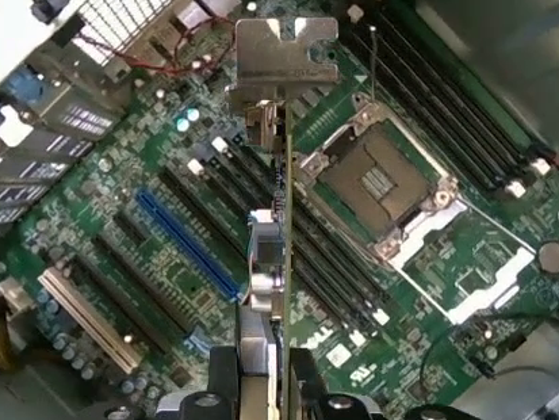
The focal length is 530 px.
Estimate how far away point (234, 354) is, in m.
0.142
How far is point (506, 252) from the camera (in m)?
0.340
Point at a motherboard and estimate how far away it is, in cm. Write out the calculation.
Position in the image: (439, 239)
Endpoints: (101, 397), (466, 69)
Size in the image = √((466 - 101)² + (397 - 69)²) = 491 px
True size ≈ 31.2 cm
Depth = focal length × true size / size in the image = 530 × 31.2 / 491 = 33.7 cm
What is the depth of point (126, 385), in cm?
35.0
